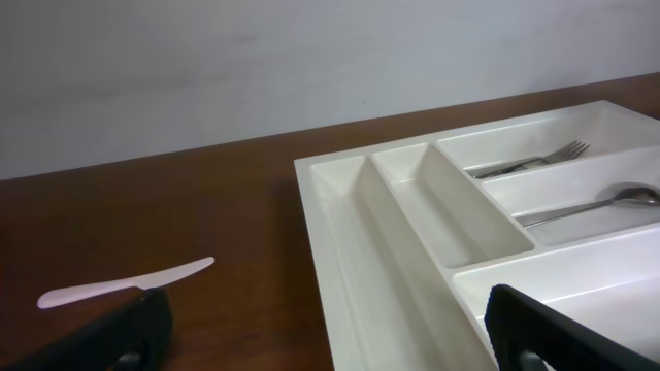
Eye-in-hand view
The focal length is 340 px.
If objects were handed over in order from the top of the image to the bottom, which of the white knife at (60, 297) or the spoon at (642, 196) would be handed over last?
the white knife

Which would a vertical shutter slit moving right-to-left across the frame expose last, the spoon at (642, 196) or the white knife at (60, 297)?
the white knife

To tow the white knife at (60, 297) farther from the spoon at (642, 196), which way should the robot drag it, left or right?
left

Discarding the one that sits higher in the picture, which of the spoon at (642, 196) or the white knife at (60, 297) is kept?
the white knife

